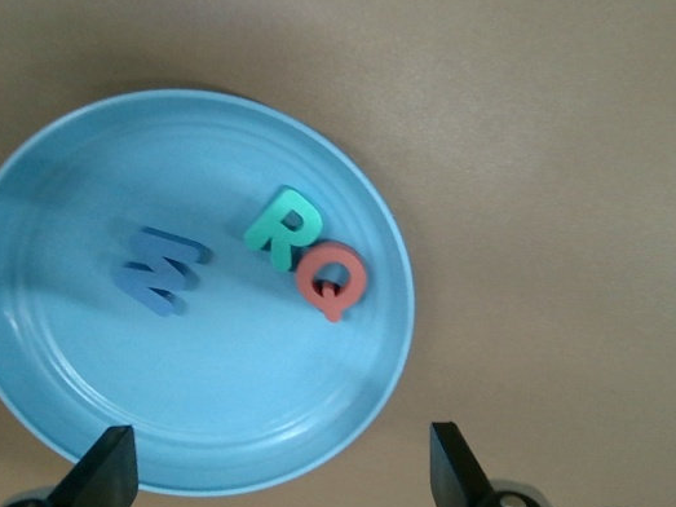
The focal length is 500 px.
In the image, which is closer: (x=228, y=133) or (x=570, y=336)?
(x=228, y=133)

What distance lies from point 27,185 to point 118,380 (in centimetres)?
10.5

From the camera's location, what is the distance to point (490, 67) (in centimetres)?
22.1

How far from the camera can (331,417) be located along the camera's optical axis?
0.831 feet

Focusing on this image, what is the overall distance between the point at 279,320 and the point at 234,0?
0.14 metres

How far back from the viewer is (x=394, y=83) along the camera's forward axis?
22.0cm

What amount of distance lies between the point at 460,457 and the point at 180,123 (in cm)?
16.3

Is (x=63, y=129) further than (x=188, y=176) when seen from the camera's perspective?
No

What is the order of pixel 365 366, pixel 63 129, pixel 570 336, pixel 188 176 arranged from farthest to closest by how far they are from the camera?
pixel 570 336 → pixel 365 366 → pixel 188 176 → pixel 63 129

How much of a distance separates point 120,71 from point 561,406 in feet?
0.93

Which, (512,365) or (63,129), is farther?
(512,365)

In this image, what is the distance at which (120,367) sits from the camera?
245 mm

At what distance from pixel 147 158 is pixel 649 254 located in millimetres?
248

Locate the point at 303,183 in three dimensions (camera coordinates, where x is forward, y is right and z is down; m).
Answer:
(0.222, -0.016, -0.031)

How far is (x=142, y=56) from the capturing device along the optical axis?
205mm

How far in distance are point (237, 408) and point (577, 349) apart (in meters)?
0.18

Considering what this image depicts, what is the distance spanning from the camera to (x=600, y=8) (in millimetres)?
218

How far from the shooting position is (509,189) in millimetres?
240

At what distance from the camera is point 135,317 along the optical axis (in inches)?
9.38

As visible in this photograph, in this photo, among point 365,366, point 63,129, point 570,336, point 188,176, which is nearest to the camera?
point 63,129

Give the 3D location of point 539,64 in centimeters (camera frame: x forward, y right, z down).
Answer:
(22.3, 8.9, -8.4)

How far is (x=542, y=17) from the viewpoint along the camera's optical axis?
0.22 m

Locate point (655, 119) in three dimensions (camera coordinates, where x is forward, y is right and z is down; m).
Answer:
(0.236, 0.148, -0.062)
